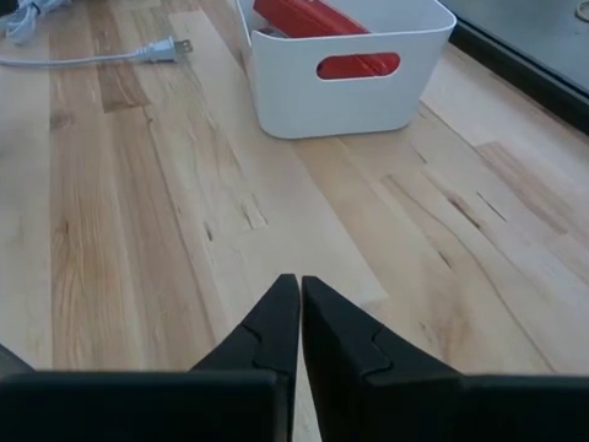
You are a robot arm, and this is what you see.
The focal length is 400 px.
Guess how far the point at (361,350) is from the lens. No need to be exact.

Relative to the camera, the point at (361,350) sits at a depth of 0.07 meters.

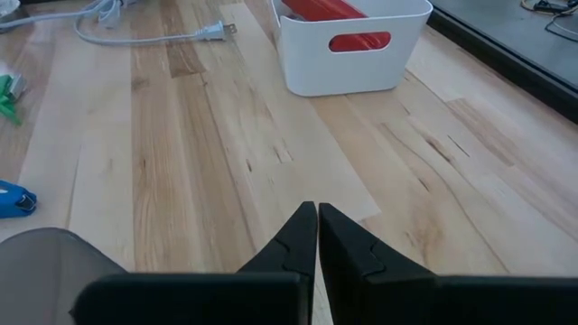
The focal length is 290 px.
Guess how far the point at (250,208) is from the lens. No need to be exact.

Relative to the camera, the point at (250,208) sits at a depth of 0.22 meters.

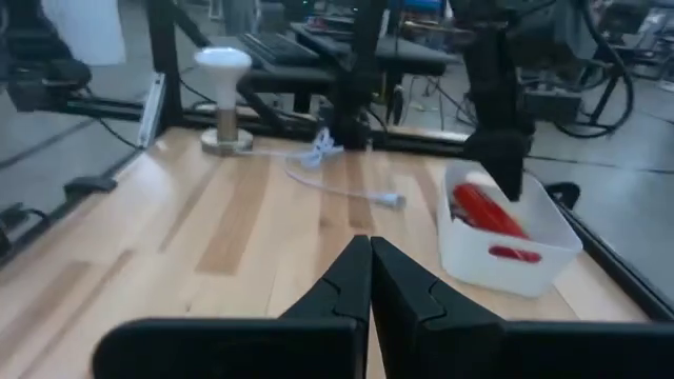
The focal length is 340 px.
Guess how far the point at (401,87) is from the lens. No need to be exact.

Relative to the camera, the point at (401,87) sits at a depth of 1.68 meters.

